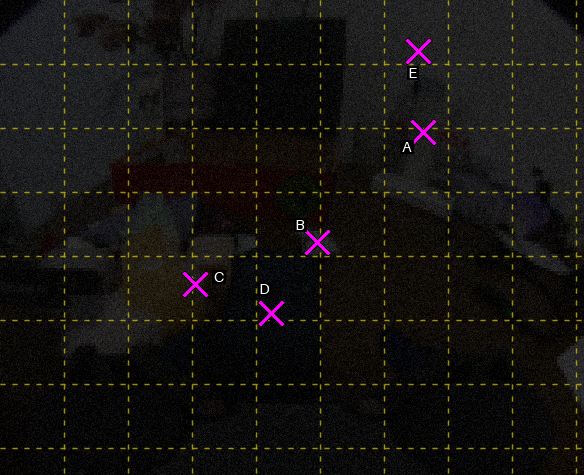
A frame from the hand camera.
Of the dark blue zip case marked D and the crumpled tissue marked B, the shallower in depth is the dark blue zip case.
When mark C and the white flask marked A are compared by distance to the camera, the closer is mark C.
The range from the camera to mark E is 0.42 meters.
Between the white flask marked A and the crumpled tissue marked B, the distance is 0.34 meters.
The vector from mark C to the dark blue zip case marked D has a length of 0.05 meters.
